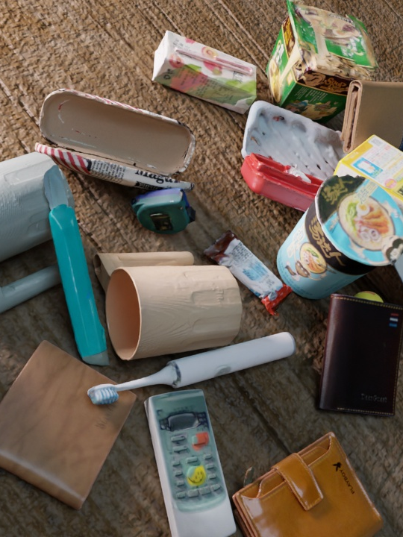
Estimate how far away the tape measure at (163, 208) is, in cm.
69.6
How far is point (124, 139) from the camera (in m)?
0.66
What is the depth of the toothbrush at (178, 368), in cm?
64.8
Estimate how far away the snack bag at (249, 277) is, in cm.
73.2
